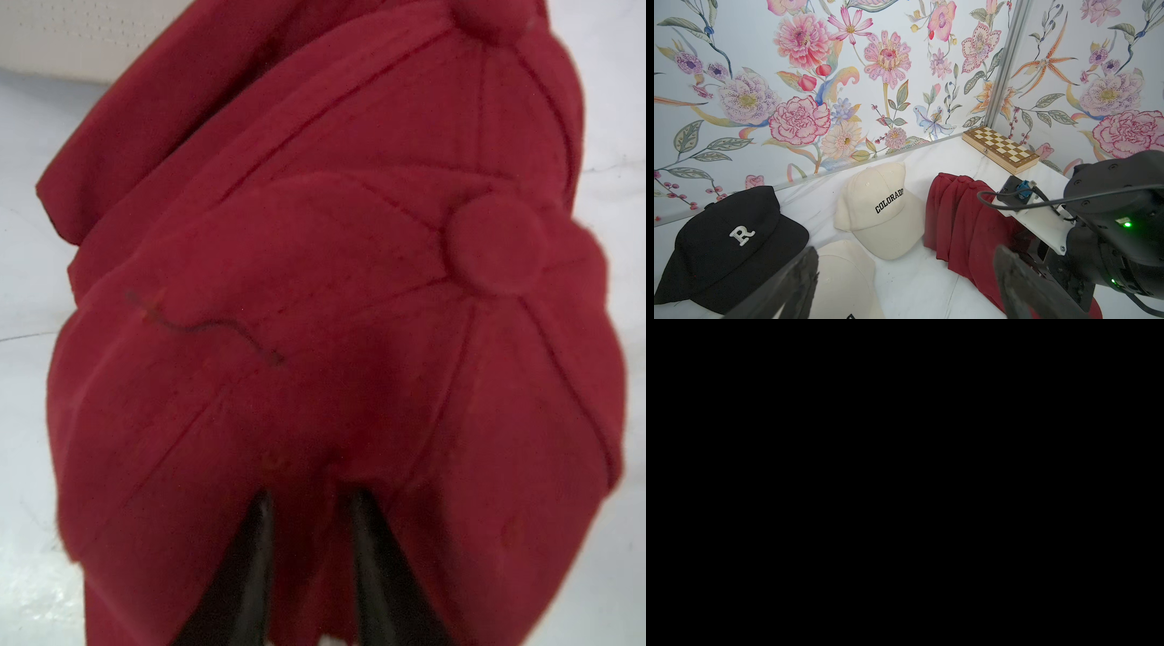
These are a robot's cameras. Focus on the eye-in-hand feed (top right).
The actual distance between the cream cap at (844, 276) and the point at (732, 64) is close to 18.5in.
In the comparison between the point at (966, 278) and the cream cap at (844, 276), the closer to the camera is the cream cap at (844, 276).
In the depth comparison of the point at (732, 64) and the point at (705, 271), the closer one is the point at (705, 271).
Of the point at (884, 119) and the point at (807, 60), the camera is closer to the point at (807, 60).
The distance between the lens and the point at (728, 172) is 18.8in.
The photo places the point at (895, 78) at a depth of 22.5in.
